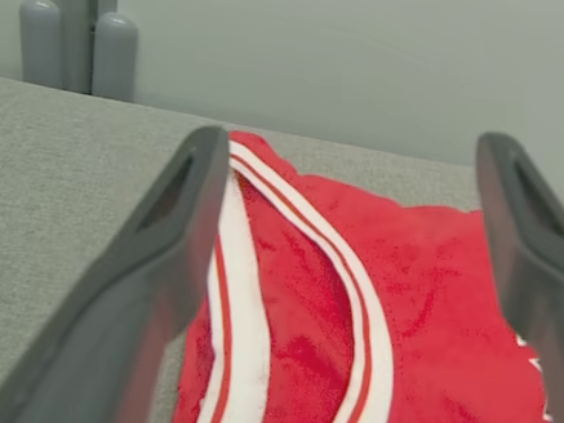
- the garment at (336,381) → the spot at (386,219) length: 3.4 inches
- camera range to the garment at (336,381): 9.7 inches
- depth of the spot at (245,112): 26.6 inches
- the spot at (226,364) → the spot at (453,258) length: 4.5 inches
- the spot at (80,111) distance from lens: 14.5 inches
- true distance the spot at (80,111) to the spot at (245,112): 12.6 inches
- closer to camera (the spot at (492,90) vs the spot at (253,167)): The spot at (253,167)
- which farther the spot at (453,258) vs the spot at (226,364): The spot at (453,258)
